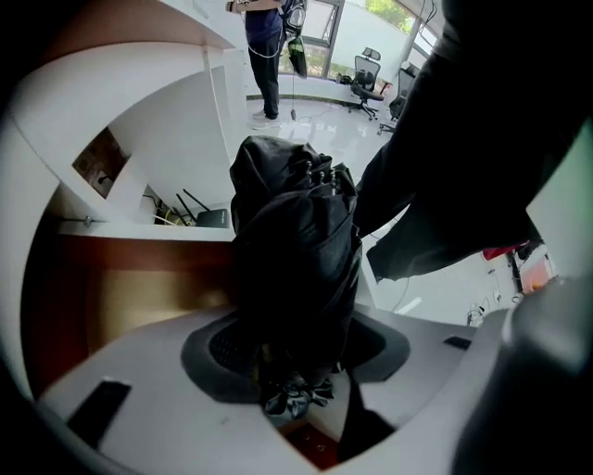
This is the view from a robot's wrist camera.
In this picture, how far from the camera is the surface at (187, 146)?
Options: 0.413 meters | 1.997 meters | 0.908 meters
0.413 meters
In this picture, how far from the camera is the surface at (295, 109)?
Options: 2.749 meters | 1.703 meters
1.703 meters
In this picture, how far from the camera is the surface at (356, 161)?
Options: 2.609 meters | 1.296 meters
1.296 meters
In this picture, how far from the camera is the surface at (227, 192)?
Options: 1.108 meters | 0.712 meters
0.712 meters
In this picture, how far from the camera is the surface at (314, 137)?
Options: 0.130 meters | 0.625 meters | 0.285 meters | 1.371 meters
1.371 meters
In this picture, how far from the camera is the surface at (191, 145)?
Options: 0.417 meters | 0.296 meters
0.417 meters
